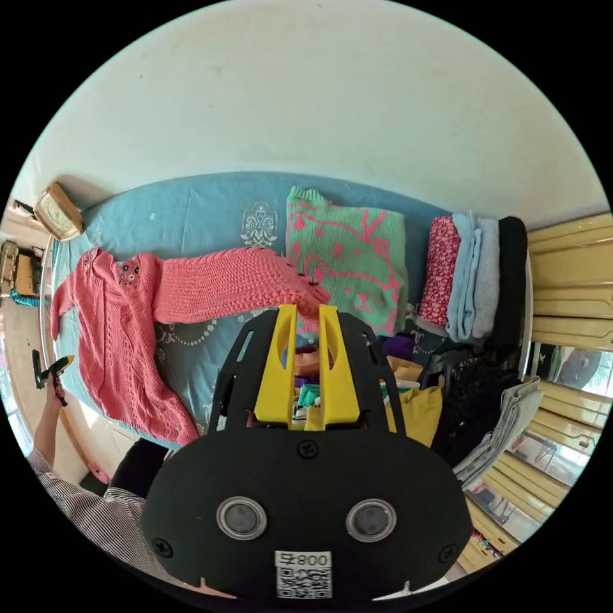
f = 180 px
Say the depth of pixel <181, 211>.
35.9 centimeters

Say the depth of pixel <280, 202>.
39.7 centimeters

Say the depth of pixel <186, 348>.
40.1 centimeters

